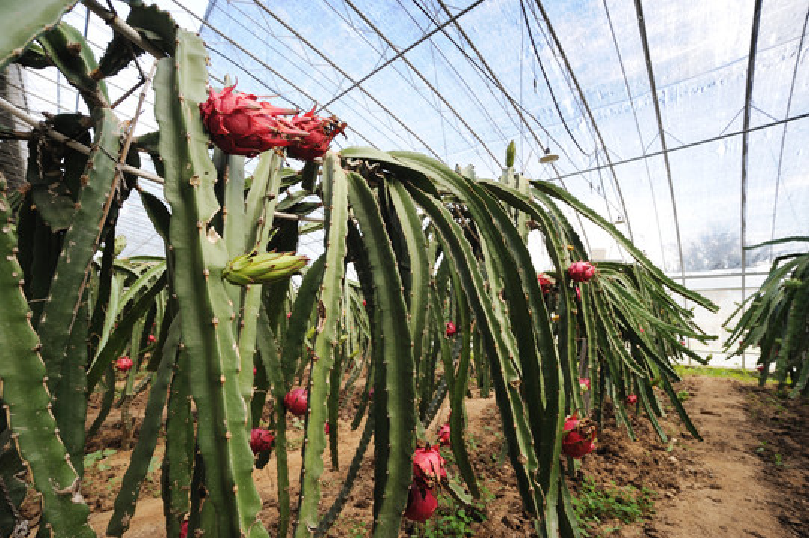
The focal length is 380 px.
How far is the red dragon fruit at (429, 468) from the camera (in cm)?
73.8
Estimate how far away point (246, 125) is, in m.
0.530
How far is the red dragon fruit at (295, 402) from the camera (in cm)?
103.5
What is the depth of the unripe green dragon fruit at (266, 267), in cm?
45.9
